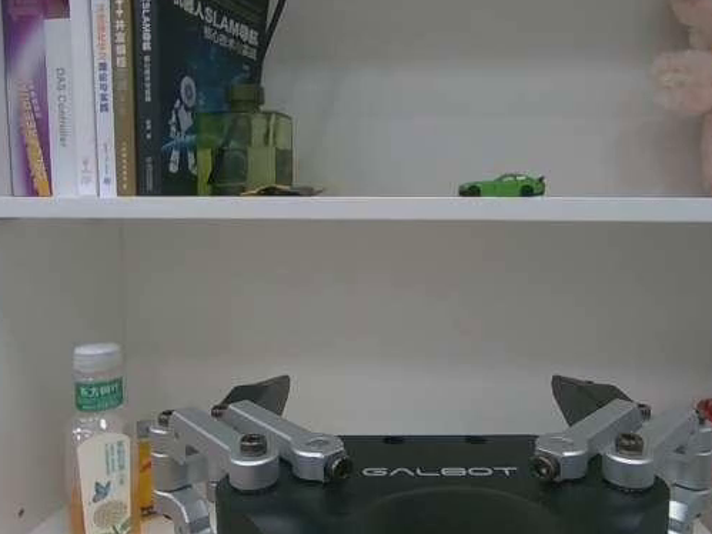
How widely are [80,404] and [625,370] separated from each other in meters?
0.593

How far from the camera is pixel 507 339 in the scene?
679 mm

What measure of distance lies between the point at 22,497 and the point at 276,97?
51.7 centimetres

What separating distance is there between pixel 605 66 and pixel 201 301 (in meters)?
0.572

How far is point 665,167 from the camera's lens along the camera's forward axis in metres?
0.625

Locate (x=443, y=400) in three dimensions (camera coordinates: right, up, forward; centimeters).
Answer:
(10.9, -16.7, 70.1)

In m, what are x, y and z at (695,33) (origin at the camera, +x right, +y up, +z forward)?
(0.350, 0.241, 0.550)

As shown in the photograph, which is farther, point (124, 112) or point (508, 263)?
point (508, 263)

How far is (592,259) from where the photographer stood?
2.137 ft

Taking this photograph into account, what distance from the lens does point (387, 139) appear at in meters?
0.678

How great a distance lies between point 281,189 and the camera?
53.2 cm

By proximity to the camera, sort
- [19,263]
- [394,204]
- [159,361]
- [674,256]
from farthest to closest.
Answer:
[159,361] → [674,256] → [19,263] → [394,204]

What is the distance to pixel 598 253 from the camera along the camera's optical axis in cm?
65.0

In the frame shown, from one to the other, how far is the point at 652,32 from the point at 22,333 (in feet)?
2.477

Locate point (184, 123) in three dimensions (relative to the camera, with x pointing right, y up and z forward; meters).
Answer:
(-0.170, 0.143, 0.570)

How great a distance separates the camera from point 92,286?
699 mm

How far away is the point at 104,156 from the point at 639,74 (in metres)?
0.579

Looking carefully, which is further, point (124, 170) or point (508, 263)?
point (508, 263)

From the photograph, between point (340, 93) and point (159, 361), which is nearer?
point (340, 93)

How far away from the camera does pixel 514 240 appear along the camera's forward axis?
2.183ft

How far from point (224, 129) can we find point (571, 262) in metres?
0.421

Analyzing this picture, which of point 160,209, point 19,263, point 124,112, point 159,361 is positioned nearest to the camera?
point 160,209

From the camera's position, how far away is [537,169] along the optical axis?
65.0 centimetres
